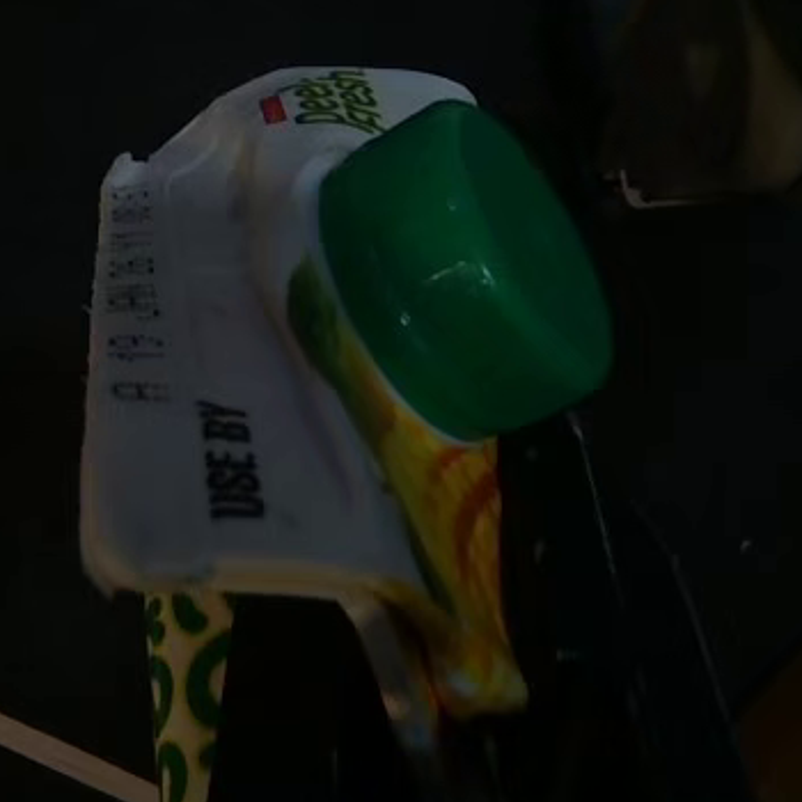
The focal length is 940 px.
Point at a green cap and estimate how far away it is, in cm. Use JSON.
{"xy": [452, 269], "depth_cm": 6.5}
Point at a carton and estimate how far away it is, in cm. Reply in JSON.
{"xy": [326, 420], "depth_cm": 6.6}
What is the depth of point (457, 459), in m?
0.069
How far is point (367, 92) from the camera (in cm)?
10.9
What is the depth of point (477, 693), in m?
0.065
